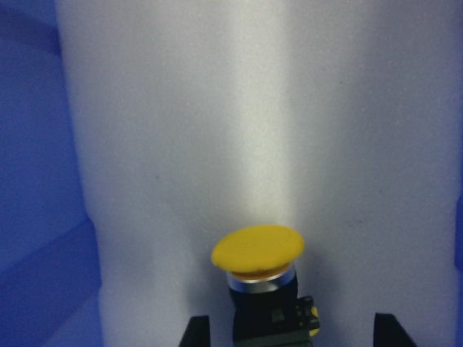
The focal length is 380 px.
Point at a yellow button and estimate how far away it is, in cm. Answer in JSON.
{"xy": [256, 249], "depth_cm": 16.3}
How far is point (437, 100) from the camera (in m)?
0.174
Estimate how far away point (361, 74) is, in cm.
17.2
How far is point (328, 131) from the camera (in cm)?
17.7
